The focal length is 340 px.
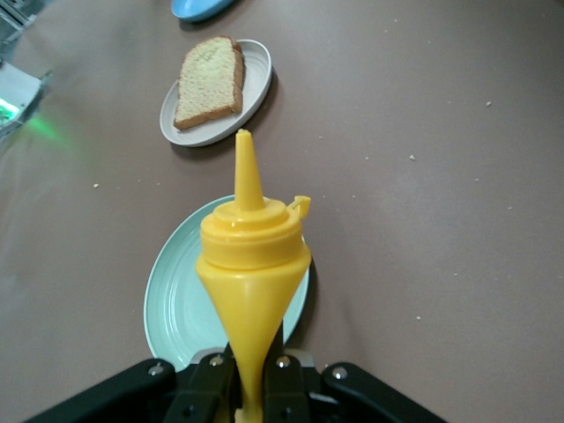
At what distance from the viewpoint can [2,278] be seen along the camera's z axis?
1.905 feet

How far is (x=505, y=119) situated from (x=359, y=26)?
0.807 feet

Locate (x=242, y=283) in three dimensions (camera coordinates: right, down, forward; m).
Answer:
(-0.014, 0.024, 0.116)

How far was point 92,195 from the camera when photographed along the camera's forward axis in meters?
0.573

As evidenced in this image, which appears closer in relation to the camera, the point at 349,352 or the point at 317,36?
the point at 349,352

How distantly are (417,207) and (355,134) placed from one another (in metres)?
0.116

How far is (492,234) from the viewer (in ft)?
0.904

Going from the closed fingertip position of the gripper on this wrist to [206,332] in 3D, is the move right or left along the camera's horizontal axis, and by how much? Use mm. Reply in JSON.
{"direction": "left", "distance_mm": 69}

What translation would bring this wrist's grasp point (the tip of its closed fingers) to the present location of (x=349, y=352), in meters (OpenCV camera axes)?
(0.065, 0.057, 0.121)

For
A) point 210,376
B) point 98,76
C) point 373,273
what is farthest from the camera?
point 98,76

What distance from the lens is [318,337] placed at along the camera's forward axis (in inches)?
11.86

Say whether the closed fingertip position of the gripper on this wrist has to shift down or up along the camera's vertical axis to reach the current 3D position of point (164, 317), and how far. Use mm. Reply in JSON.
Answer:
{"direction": "down", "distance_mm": 55}

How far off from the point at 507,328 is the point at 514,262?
0.167 ft

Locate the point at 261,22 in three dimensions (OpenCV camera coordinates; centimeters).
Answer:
(-3.9, -32.4, 57.6)

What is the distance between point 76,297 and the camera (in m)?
0.473

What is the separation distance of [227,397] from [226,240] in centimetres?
4.9

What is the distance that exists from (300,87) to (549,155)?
11.48 inches

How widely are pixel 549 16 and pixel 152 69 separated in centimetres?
63.6

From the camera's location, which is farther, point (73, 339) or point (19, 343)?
point (19, 343)

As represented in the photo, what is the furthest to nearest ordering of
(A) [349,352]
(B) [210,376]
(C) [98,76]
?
1. (C) [98,76]
2. (A) [349,352]
3. (B) [210,376]

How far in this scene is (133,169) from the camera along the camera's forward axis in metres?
0.551

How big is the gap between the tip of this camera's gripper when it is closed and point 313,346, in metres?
0.152

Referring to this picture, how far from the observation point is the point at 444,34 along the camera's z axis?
0.390 metres

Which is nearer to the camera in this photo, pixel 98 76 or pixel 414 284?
pixel 414 284

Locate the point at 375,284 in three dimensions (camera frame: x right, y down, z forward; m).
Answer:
(0.080, 0.063, 0.300)

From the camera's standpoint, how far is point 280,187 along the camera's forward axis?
39.8cm

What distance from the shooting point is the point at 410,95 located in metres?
0.373
